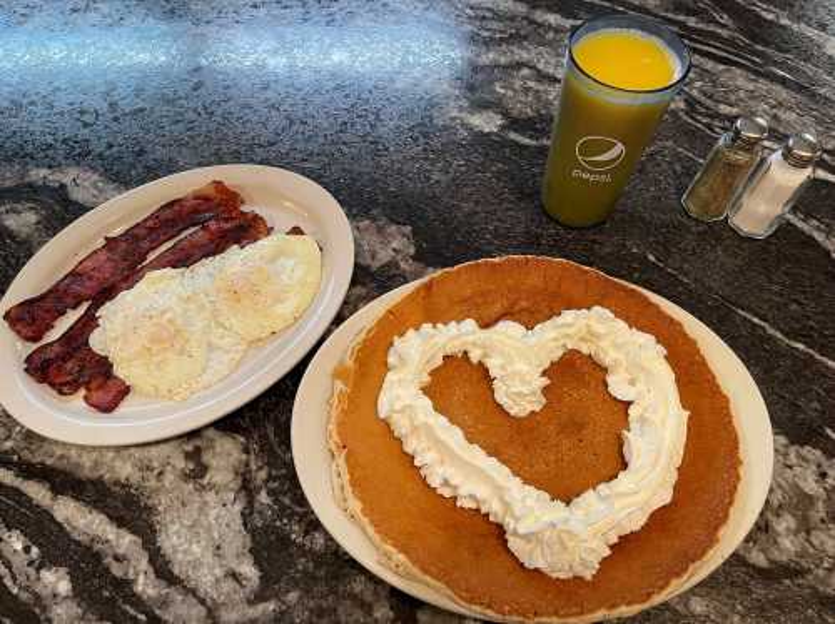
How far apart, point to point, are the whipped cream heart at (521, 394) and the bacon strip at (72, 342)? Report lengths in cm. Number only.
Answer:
28.2
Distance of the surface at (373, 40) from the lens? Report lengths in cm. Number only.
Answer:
80.4
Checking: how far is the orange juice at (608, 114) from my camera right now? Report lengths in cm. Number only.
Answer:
58.8
